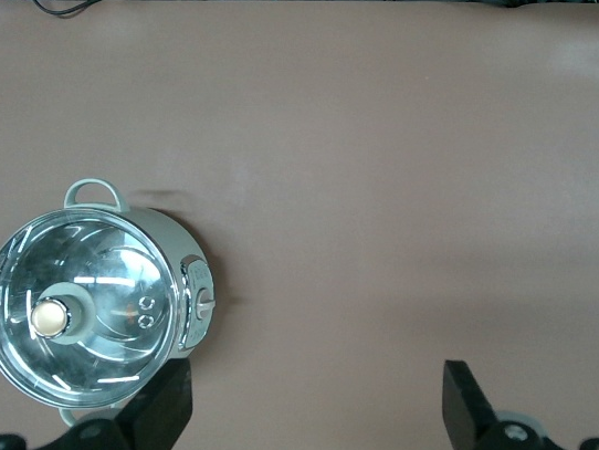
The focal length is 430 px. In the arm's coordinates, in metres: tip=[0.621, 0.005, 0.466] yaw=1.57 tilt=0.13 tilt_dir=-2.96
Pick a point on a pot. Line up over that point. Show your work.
Pot: pixel (93, 301)
Where the gripper would land: (345, 275)
Offset right in the image ≈ -0.285 m
Offset up in the image ≈ -0.012 m
Image right, in the arm's axes = (cos(yaw), sin(yaw)) = (cos(1.57), sin(1.57)) = (0.001, 1.000)
Image up, in the arm's axes = (-sin(yaw), cos(yaw)) = (-1.000, 0.001)
Move = offset right * image right + offset up * image up = -0.285 * (0.001, 1.000) + (-0.012) * (-1.000, 0.001) = (0.012, -0.285) m
New position = tip + move = (0.621, 0.005) + (0.012, -0.285) = (0.633, -0.280) m
Distance to move = sqrt(0.012^2 + (-0.285)^2) = 0.285 m
Lined up to begin with (within 0.02 m)? 0.285 >= 0.02, so no
